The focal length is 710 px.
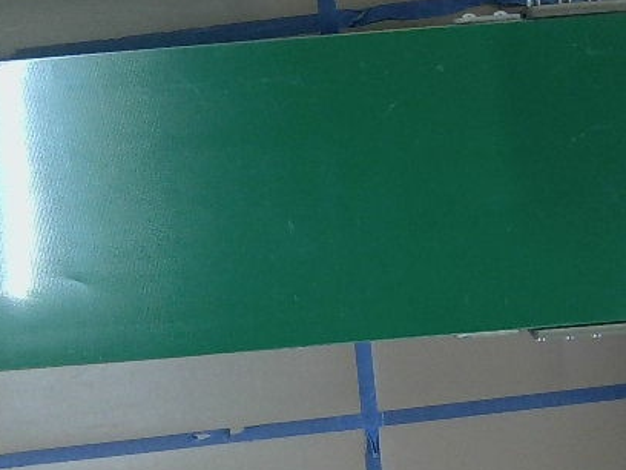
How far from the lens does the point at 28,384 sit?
1.448 ft

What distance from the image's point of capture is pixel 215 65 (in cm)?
33.8

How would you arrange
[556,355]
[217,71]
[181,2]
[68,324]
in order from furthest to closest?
[556,355] → [181,2] → [68,324] → [217,71]

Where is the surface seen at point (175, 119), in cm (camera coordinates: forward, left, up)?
(34.3, 6.5, 5.5)

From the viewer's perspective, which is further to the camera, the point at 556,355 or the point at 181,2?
the point at 556,355

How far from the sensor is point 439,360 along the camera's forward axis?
0.43 metres

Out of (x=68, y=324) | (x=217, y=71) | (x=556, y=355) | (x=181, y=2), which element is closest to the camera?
(x=217, y=71)

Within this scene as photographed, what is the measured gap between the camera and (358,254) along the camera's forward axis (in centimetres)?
35.2

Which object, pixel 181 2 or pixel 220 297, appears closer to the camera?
pixel 220 297

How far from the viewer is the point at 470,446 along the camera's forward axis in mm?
444

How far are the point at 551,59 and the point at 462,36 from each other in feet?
0.14

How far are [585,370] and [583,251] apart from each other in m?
0.12

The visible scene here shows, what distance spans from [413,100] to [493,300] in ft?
0.35

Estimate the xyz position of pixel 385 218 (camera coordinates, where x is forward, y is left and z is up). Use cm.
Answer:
(34.9, -3.6, 0.8)

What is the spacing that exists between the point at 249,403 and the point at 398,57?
0.752 feet

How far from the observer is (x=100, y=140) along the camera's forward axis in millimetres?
346

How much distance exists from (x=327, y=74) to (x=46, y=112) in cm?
13.4

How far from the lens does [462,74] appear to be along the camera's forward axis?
1.102 ft

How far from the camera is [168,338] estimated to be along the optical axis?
1.182 feet

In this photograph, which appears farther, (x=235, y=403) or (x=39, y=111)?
(x=235, y=403)

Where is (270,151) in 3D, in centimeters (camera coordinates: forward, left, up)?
(34.4, 2.0, 4.0)

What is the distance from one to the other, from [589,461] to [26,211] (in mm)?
364

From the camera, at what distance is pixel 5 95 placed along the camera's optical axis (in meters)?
0.34
